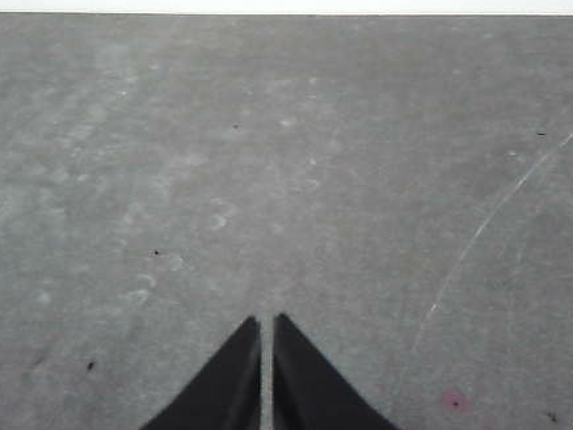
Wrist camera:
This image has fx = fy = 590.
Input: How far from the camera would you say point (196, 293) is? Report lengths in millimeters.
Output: 303
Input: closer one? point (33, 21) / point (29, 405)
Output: point (29, 405)
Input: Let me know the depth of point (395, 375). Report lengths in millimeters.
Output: 264
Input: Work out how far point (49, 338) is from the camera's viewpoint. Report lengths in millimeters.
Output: 279
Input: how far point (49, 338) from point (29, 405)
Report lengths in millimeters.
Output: 38
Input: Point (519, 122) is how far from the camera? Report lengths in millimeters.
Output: 459
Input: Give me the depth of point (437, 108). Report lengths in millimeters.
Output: 480
